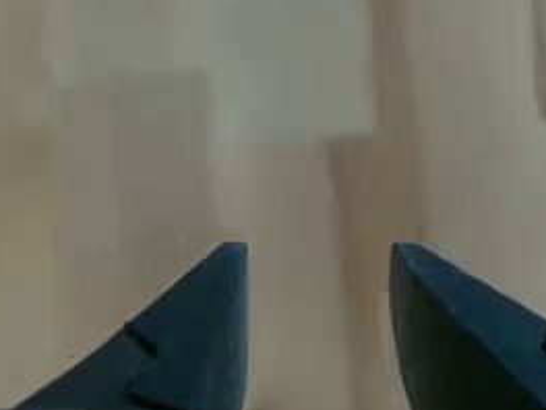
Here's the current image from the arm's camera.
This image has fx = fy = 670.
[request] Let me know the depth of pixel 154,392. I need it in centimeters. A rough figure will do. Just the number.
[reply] 6
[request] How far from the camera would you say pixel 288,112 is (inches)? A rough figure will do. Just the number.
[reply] 7
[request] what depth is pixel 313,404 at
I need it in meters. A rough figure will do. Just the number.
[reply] 0.18
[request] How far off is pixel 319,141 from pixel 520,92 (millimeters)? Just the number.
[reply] 55
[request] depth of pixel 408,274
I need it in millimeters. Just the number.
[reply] 97
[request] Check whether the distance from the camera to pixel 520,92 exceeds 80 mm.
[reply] Yes.
